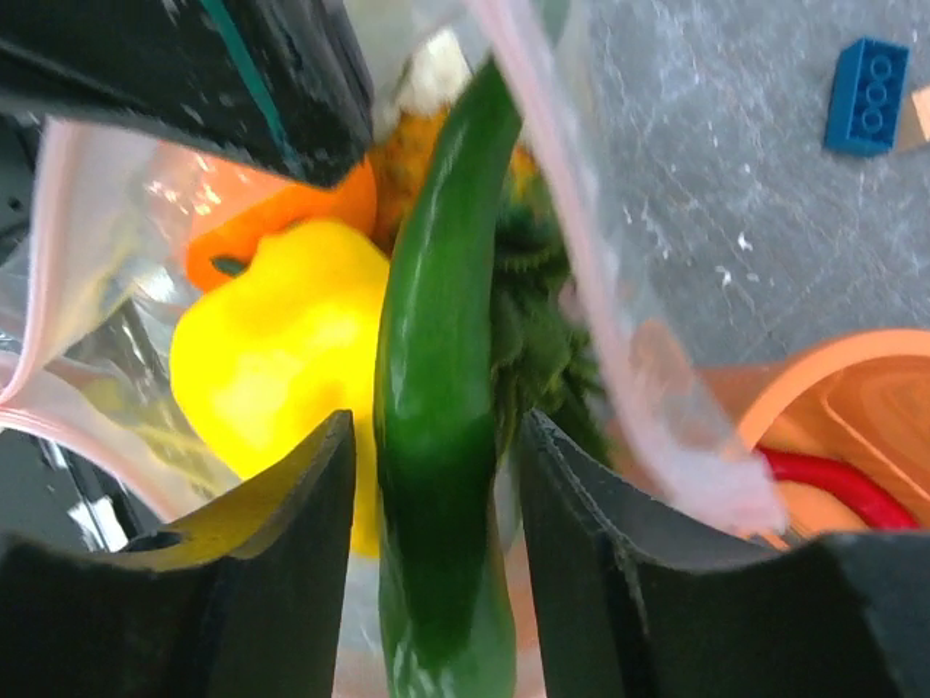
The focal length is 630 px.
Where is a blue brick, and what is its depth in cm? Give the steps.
Pixel: (869, 80)
Edge pixels: (857, 154), (876, 40)
Apparent size = √((876 - 857)² + (154 - 40)²) = 116 px
True size ≈ 6.9 cm
Distance from the camera = focal length · true size / apparent size = 630 · 6.9 / 116 = 37.5 cm
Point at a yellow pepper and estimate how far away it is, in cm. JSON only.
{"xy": [273, 348], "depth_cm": 15.3}
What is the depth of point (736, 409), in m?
0.225
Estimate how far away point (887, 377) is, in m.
0.256
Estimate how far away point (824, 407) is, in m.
0.327
